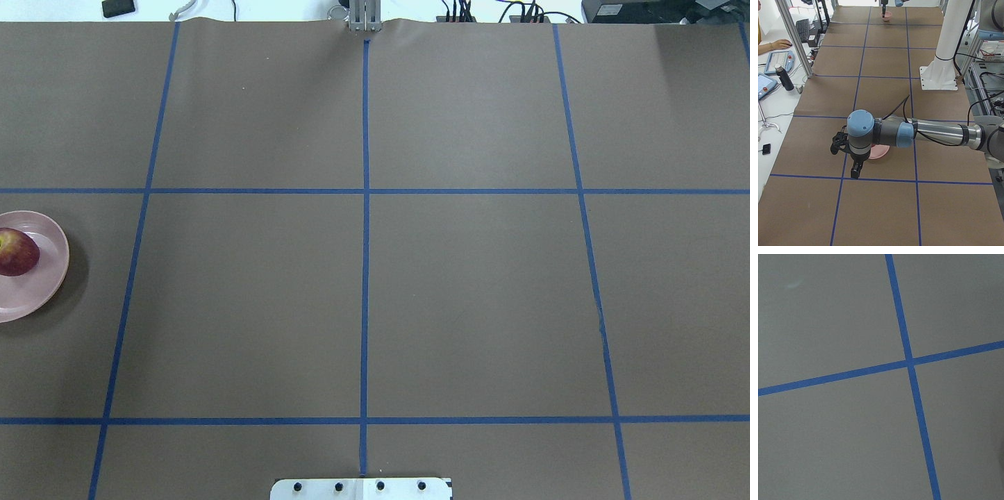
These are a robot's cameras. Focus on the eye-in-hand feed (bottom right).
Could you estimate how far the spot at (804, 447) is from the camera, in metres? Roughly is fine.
Around 0.41 m.

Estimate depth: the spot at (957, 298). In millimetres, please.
Estimated at 415 mm.

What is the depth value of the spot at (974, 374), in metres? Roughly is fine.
About 0.40 m from the camera.

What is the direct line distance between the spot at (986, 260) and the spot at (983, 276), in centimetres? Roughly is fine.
Around 2 cm.

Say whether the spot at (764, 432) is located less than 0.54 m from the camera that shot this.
yep

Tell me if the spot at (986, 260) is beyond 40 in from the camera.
nope

